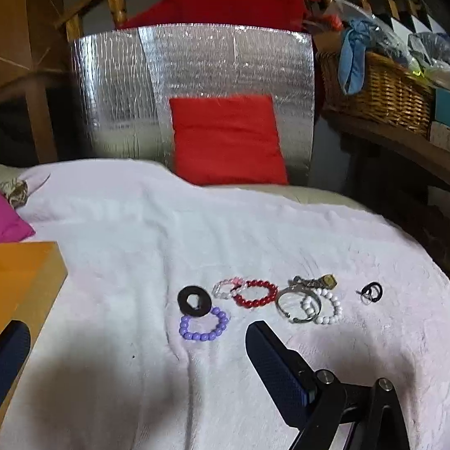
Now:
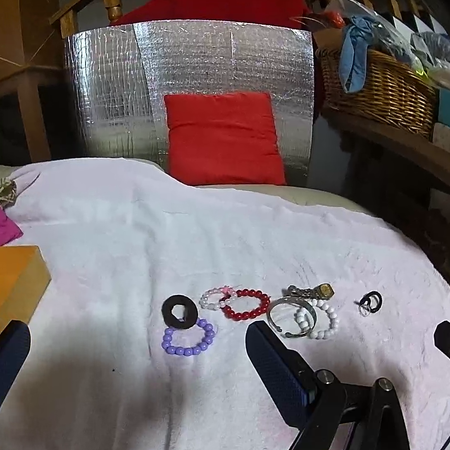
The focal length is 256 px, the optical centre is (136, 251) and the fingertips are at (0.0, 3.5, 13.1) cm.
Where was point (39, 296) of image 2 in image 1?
[57, 290]
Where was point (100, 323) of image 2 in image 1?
[117, 314]
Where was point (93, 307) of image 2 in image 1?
[110, 299]
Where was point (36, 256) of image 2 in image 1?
[53, 251]
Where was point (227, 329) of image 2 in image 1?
[238, 316]
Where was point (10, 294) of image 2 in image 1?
[29, 288]
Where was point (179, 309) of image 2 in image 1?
[194, 298]
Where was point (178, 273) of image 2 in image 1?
[189, 267]
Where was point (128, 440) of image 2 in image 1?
[150, 423]
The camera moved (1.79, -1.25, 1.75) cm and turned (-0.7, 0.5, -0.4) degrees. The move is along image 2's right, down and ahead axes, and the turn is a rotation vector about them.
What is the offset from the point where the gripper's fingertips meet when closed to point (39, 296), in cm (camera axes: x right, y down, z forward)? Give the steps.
Same point in image 1: (57, 290)
Lens distortion: too large to triangulate
Depth by eye ≈ 34.8 cm
Right of the camera ≈ -14.1 cm
Down from the camera ≈ 6.5 cm
From the fingertips = (right, down, depth) - fingertips = (-14.1, 6.5, 34.8) - (0.0, 3.5, 13.1) = (-14.1, 3.0, 21.7) cm
Would closing now pinch that exact spot? no
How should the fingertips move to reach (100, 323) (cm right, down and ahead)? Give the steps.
Same point in image 1: (117, 314)
Lens distortion: too large to triangulate
Depth by eye ≈ 30.6 cm
Right of the camera ≈ -4.5 cm
Down from the camera ≈ 8.9 cm
From the fingertips = (right, down, depth) - fingertips = (-4.5, 8.9, 30.6) - (0.0, 3.5, 13.1) = (-4.5, 5.4, 17.5) cm
Would closing now pinch that exact spot? no
